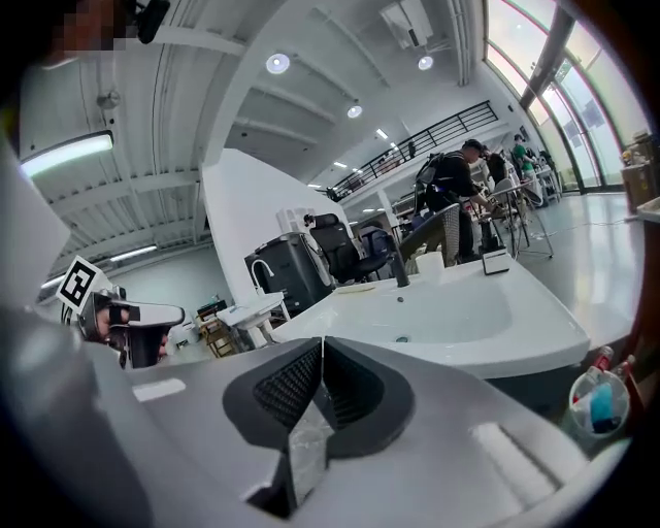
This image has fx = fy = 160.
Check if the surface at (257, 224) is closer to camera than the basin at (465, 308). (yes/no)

no

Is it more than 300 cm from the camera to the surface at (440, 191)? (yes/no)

no

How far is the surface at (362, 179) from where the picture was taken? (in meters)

The surface at (362, 179) sits about 6.043 m away.

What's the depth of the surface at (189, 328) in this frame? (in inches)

127.1 in from the camera.

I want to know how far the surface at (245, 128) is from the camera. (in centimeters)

About 403.1 cm.

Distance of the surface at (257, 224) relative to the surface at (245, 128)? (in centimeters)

~425.8 cm

